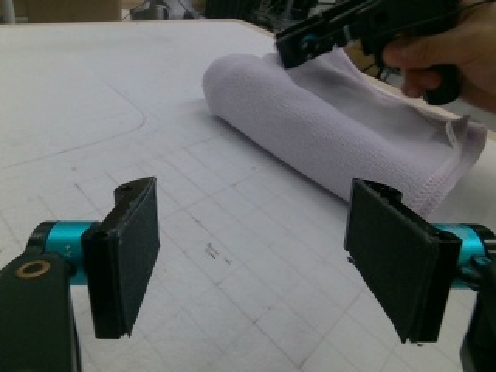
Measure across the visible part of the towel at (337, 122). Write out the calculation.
Actual size: about 18.5 cm
Opposite edges: (219, 59), (454, 184)
Size in pixels = sqrt((454 - 219)^2 + (184 - 59)^2) = 266 px
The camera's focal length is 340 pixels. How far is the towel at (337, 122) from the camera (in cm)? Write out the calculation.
Distance = focal length * actual size / size in pixels = 340 * 18.5 / 266 = 23.6 cm
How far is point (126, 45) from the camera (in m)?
0.37
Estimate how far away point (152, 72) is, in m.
0.33
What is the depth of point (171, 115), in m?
0.27
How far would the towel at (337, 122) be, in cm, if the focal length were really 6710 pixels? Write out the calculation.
Distance = focal length * actual size / size in pixels = 6710 * 18.5 / 266 = 466.7 cm
